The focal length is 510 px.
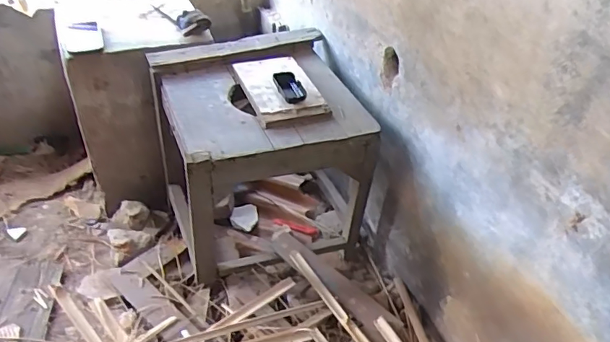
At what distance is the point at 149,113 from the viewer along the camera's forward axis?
4.397 ft

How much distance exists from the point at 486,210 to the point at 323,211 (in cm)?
63.4

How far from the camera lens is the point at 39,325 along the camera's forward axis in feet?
3.821

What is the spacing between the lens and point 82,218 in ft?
4.664

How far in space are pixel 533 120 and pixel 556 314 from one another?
32.2 cm

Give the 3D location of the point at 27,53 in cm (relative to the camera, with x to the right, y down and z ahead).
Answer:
(-70.3, -29.9, 130.4)

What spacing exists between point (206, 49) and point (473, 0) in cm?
69.4

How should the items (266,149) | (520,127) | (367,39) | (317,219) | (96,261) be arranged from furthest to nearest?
(317,219)
(96,261)
(367,39)
(266,149)
(520,127)

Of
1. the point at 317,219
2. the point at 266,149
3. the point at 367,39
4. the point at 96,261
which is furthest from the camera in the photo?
the point at 317,219

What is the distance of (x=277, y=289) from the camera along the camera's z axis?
1.182 m

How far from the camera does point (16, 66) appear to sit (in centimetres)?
133.5

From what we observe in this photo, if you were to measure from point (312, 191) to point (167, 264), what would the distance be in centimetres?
53.6

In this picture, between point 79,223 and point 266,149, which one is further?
point 79,223

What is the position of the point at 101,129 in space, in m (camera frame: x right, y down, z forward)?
(-0.557, -0.114, 1.409)

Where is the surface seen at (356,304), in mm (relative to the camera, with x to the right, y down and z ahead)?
(119, 306, 1181)

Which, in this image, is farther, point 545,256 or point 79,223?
point 79,223

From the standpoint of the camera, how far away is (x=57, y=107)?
1.418m

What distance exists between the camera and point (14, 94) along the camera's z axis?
4.681 feet

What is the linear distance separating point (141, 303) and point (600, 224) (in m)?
0.957

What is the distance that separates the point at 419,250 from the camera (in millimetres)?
1203

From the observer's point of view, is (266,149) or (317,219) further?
(317,219)

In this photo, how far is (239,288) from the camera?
1.275 meters

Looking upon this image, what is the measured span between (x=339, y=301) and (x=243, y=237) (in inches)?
13.71
